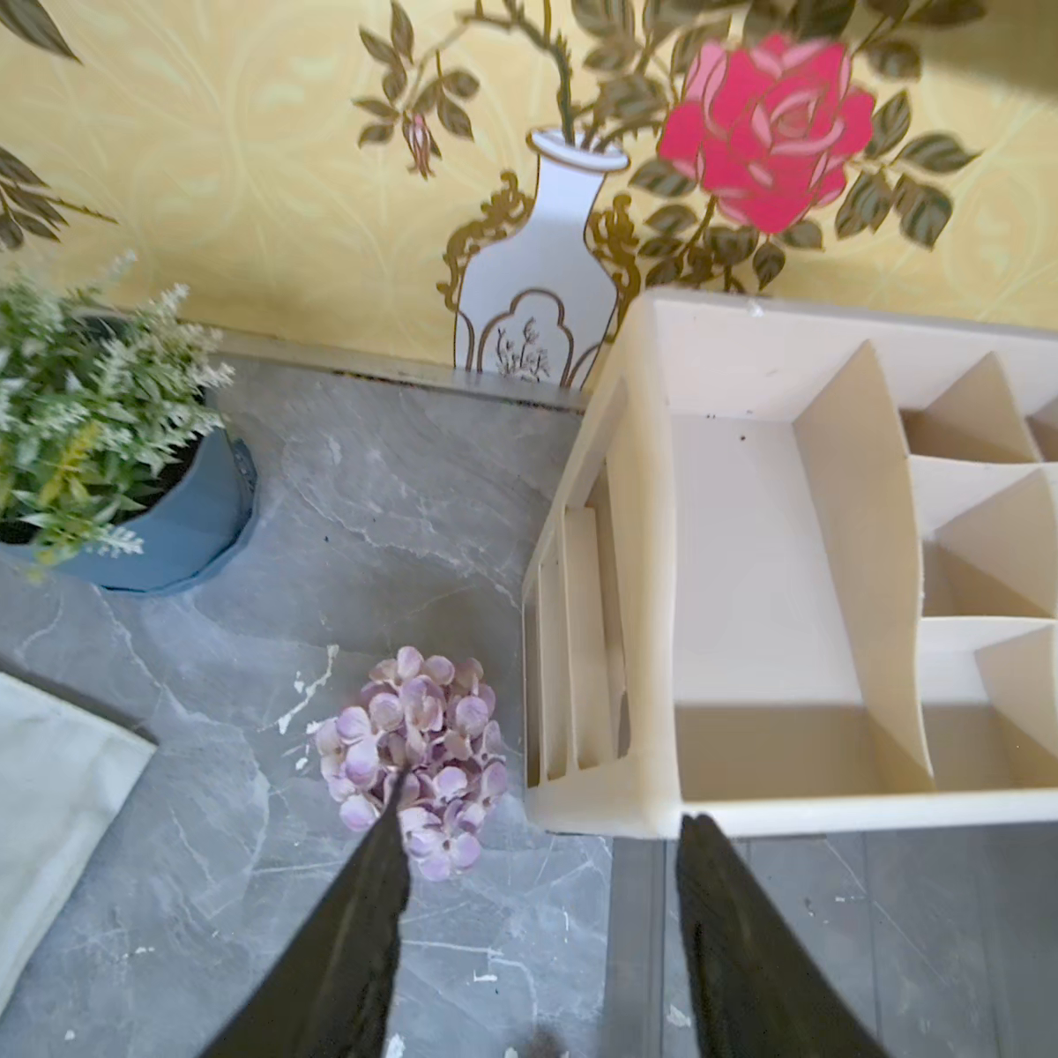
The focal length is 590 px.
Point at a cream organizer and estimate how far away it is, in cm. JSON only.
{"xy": [868, 585], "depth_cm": 20.3}
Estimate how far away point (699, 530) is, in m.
0.216
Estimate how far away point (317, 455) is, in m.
0.467
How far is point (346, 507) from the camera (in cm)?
45.4
